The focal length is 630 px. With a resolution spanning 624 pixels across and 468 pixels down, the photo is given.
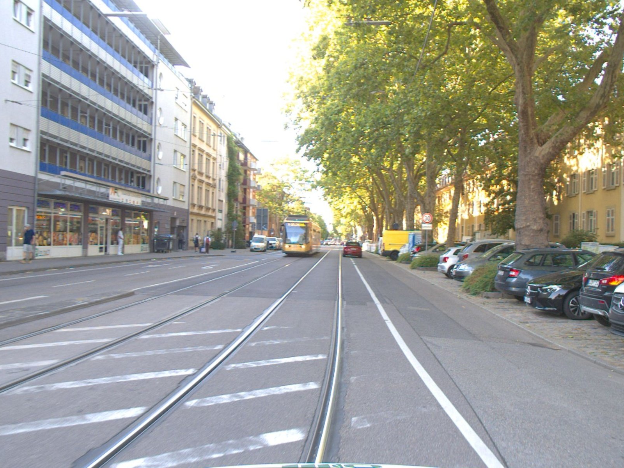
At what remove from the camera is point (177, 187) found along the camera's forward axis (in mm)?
57896

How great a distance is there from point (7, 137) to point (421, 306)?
2128cm

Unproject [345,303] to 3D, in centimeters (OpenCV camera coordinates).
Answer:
(83, 165, 1571)

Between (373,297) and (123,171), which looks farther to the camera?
(123,171)

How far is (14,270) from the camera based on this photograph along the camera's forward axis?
2546 centimetres

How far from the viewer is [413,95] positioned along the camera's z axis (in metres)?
31.2

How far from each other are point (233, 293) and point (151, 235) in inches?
1352

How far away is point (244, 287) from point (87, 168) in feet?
85.6

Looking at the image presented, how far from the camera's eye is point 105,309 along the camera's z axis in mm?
12816

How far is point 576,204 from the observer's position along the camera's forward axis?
1907 inches

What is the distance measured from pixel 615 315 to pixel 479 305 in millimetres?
7516

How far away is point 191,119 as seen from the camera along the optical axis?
62853mm

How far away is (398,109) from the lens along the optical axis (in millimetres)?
33366

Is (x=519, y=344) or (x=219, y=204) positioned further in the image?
(x=219, y=204)

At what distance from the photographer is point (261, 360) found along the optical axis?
26.3ft

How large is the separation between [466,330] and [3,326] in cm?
810

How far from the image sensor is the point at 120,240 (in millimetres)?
42210

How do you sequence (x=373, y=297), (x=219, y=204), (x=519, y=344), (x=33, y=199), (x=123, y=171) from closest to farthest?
(x=519, y=344) < (x=373, y=297) < (x=33, y=199) < (x=123, y=171) < (x=219, y=204)

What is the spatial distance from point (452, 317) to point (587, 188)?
1451 inches

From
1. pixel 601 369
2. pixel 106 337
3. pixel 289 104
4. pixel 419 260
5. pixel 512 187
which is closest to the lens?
pixel 601 369

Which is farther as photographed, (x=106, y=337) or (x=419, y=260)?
(x=419, y=260)

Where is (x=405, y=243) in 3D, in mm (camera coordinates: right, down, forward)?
(7701, 781, 51841)

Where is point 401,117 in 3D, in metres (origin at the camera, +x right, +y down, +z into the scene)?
(4.59, -5.69, 32.46)
